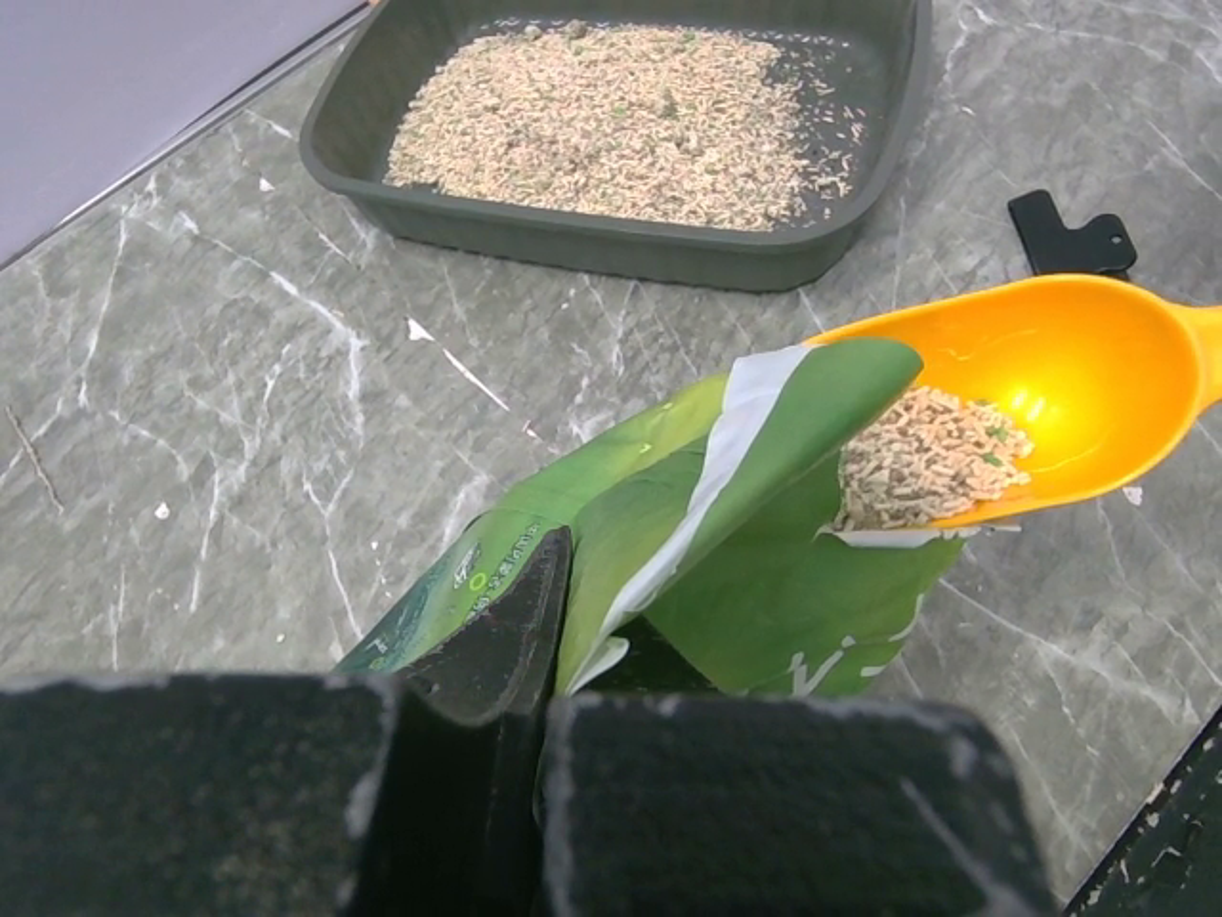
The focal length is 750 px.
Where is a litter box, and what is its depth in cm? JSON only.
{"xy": [867, 46], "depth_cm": 48.5}
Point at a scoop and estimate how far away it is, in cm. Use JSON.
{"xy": [1104, 367], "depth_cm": 19.6}
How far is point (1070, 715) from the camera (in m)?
0.306
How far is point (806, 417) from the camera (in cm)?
11.1
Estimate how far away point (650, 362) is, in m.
0.416
